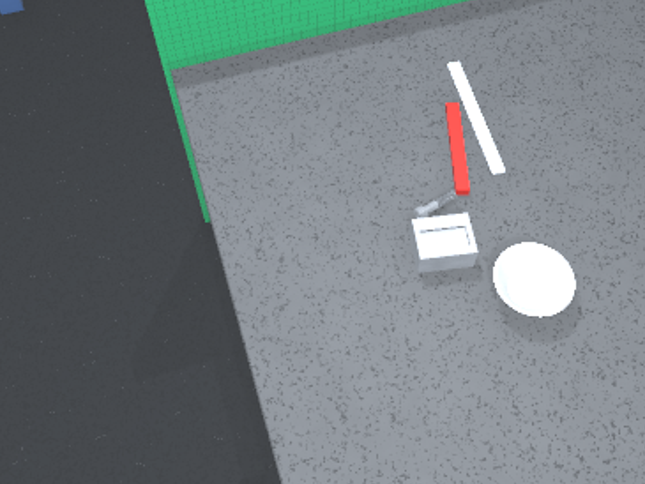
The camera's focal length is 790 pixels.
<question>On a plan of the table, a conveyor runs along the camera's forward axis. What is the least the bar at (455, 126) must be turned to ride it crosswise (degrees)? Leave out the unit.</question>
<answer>89</answer>
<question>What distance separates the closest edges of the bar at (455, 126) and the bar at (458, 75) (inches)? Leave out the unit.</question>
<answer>0.4</answer>
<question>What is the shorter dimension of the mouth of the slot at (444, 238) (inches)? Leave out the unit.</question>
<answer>1.1</answer>
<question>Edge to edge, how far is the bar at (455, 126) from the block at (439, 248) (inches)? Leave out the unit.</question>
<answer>2.0</answer>
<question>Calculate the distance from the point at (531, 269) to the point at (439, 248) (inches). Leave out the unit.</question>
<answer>4.8</answer>
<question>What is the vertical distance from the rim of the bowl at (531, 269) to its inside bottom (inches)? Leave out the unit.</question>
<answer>1.1</answer>
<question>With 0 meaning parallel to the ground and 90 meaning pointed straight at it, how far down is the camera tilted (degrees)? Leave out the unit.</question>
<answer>62</answer>
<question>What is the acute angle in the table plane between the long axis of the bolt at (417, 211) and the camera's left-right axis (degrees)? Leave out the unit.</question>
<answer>34</answer>
